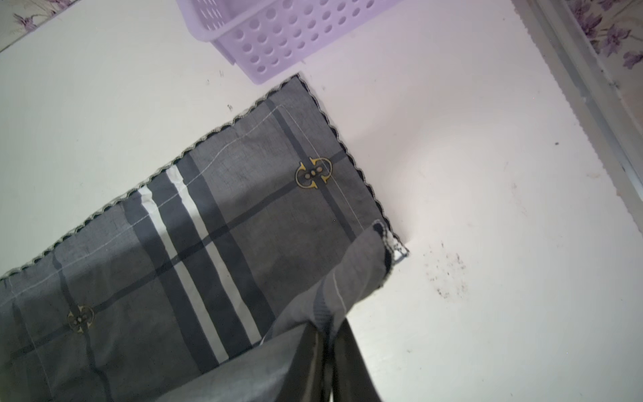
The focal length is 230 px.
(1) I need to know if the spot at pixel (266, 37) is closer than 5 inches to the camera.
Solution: no
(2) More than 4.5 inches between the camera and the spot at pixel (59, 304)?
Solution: yes
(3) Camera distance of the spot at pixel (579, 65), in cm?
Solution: roughly 21.2 centimeters
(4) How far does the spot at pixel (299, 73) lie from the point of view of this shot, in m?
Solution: roughly 0.239 meters
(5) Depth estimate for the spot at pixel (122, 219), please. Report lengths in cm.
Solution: roughly 25.2 centimeters
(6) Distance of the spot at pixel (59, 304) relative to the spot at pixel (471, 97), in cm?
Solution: roughly 48.9 centimeters
